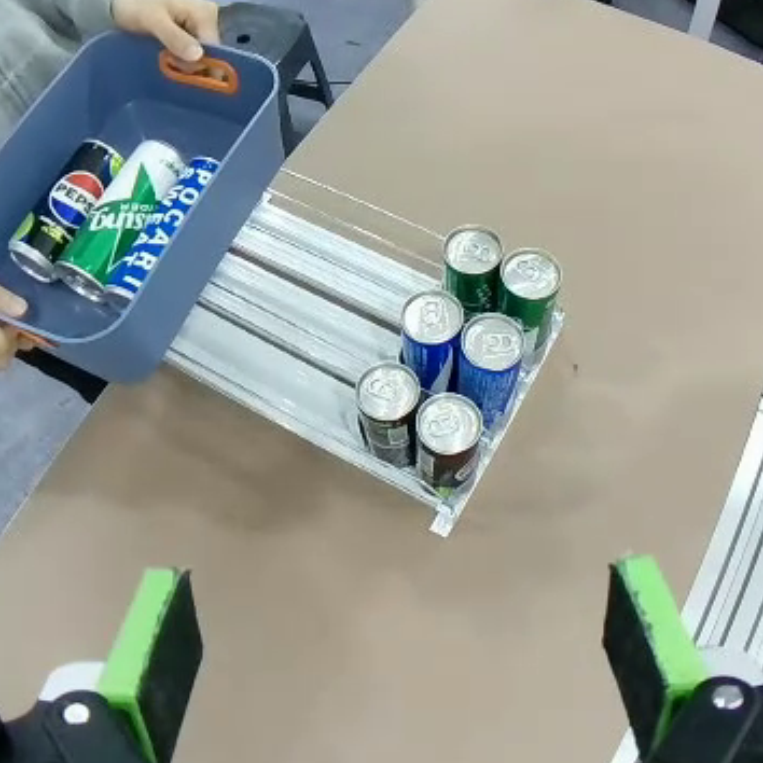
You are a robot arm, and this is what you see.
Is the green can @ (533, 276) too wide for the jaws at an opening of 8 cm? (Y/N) N
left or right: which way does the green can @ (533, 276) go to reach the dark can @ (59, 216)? left
